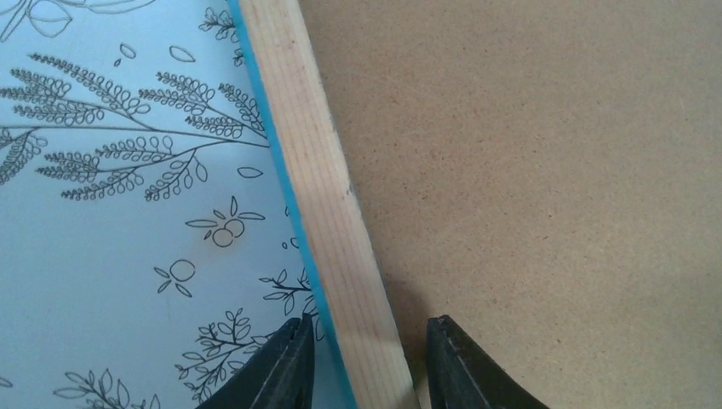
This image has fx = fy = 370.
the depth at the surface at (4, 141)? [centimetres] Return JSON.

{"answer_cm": 8.7}

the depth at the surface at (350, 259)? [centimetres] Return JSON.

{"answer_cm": 8.6}

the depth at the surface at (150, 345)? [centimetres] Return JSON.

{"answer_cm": 9.0}

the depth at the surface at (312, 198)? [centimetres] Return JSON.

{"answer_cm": 8.7}

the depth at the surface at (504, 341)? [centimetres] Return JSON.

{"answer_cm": 10.6}

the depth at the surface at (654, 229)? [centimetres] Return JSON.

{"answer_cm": 12.2}

